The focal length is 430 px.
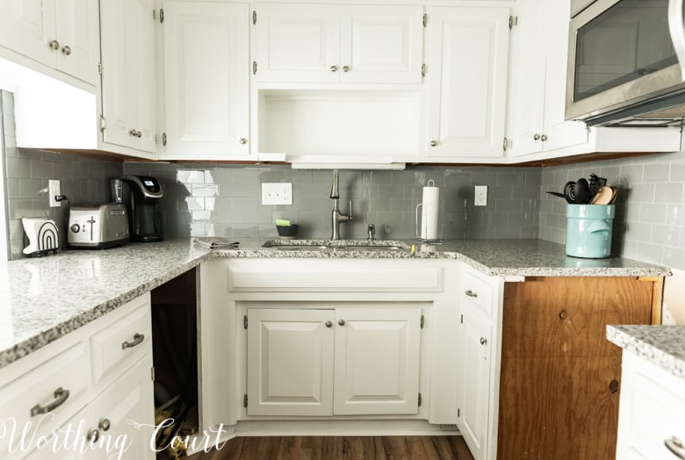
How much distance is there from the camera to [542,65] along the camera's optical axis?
1984 millimetres

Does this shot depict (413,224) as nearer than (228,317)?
No

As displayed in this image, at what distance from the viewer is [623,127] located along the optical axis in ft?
5.17

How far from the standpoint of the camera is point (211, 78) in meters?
2.22

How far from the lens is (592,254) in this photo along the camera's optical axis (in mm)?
1816

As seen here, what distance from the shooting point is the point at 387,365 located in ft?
6.76

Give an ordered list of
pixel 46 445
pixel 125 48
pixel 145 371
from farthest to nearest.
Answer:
pixel 125 48 > pixel 145 371 > pixel 46 445

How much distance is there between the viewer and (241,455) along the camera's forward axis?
1.94 meters

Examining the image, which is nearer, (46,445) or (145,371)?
(46,445)

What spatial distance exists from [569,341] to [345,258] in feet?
3.16

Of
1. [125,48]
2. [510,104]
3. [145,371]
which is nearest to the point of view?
[145,371]

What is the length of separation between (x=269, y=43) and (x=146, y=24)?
23.4 inches

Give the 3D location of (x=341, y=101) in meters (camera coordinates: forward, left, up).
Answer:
(2.51, 0.01, 0.75)

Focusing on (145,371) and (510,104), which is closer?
(145,371)

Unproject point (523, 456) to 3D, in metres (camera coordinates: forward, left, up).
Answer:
(1.66, -0.70, -0.87)

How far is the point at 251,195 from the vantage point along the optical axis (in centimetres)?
255

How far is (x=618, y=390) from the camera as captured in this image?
164 centimetres

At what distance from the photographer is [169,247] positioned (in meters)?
2.12

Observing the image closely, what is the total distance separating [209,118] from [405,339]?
1490 millimetres

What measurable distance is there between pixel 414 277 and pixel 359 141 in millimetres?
947

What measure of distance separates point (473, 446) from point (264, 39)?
84.8 inches

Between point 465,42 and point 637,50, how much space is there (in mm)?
1224

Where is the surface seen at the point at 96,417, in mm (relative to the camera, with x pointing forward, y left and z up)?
(1068, 610, -465)
